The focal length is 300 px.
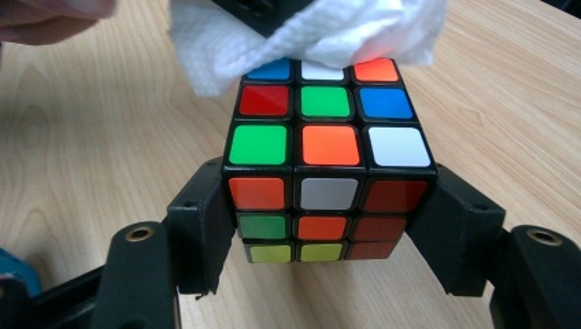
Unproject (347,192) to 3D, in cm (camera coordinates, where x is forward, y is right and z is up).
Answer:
(7.3, 1.4, -0.7)

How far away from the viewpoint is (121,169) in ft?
0.616

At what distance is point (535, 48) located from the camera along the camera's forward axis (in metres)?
0.260

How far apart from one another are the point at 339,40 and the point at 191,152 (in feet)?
0.438

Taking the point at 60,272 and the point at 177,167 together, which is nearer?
the point at 60,272

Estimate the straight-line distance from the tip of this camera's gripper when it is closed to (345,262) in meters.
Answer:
0.061

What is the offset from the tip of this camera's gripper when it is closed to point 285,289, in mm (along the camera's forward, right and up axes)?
(31, -11, -54)

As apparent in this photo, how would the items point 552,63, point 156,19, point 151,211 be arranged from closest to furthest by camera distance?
point 151,211
point 552,63
point 156,19

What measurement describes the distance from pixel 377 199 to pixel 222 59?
73mm

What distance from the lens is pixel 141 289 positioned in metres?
0.044

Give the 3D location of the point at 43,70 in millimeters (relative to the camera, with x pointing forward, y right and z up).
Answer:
(251, -210, 80)

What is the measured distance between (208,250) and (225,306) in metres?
0.090

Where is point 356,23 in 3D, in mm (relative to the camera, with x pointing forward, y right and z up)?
(91, 20, 43)

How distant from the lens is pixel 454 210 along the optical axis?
0.212 ft

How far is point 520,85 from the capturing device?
231 millimetres

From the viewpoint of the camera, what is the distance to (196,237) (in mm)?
60

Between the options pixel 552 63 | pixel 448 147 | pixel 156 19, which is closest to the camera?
pixel 448 147

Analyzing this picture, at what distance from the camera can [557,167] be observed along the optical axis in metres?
0.184

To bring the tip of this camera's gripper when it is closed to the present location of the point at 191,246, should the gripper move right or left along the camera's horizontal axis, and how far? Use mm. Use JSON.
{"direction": "left", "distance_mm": 29}

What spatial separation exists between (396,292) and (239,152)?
0.115 meters

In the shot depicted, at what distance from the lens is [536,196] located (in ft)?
0.565

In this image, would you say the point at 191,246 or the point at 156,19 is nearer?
the point at 191,246

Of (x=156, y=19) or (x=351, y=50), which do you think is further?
(x=156, y=19)

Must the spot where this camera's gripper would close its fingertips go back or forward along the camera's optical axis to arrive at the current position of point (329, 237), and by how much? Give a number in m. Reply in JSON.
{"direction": "back", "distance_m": 0.022}

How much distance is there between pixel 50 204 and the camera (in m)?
0.173

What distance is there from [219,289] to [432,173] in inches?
4.58

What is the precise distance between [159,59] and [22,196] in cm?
14.4
